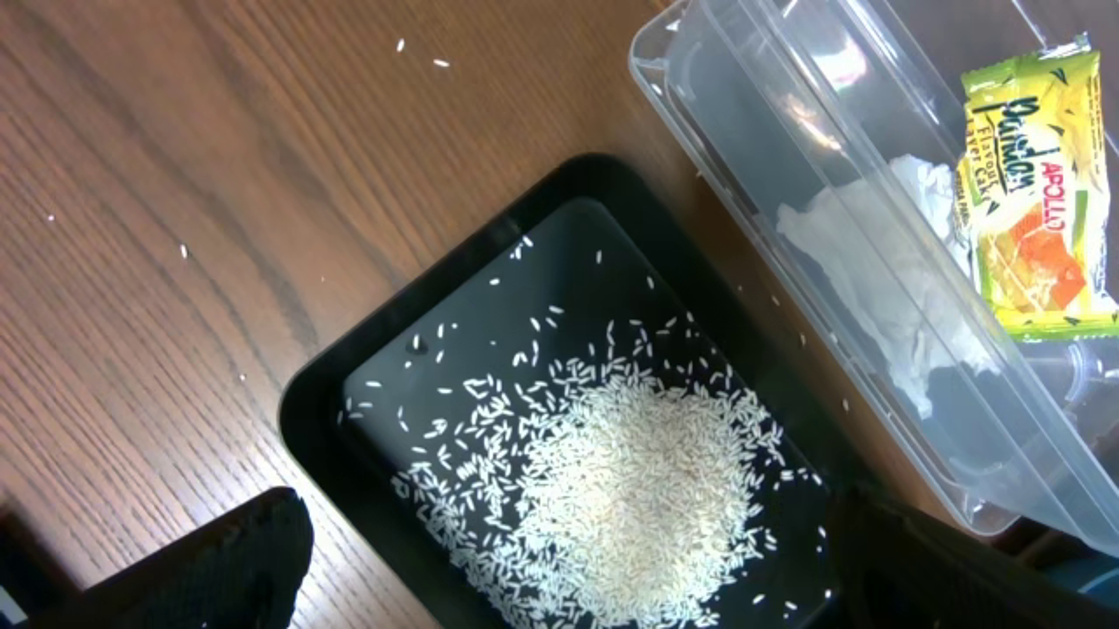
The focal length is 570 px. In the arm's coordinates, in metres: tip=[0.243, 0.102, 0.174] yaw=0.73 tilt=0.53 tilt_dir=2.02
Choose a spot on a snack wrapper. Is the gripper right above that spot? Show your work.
Snack wrapper: at (1032, 172)
Going straight down, the gripper lands at: (501, 404)
Offset right in the image: about 0.234 m
Offset up in the image: about 0.109 m
Image right, in the arm's axes = (cos(yaw), sin(yaw)) = (cos(0.73), sin(0.73)) = (0.745, 0.667)
Image up, in the arm's axes = (-sin(yaw), cos(yaw)) = (-0.667, 0.745)
Move = offset right * image right + offset up * image up = 0.234 * (0.745, 0.667) + 0.109 * (-0.667, 0.745) = (0.102, 0.237) m
Target = tip + move = (0.243, 0.102) + (0.102, 0.237) = (0.345, 0.339) m
Distance to move = sqrt(0.102^2 + 0.237^2) = 0.258 m
Lined up (within 0.02 m)? 0.258 >= 0.02, so no
